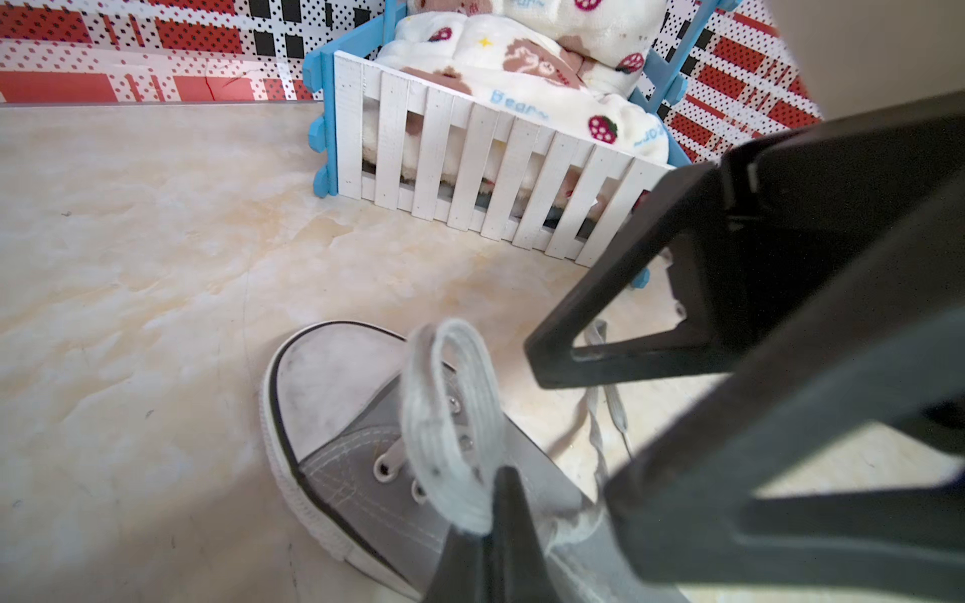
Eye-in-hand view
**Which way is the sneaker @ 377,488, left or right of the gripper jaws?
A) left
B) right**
A

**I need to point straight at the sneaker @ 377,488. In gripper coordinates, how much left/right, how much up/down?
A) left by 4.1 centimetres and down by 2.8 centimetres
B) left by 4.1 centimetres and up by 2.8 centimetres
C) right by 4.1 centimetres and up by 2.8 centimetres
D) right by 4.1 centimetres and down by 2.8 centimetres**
A

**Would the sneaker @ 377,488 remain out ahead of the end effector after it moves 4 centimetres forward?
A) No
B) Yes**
A

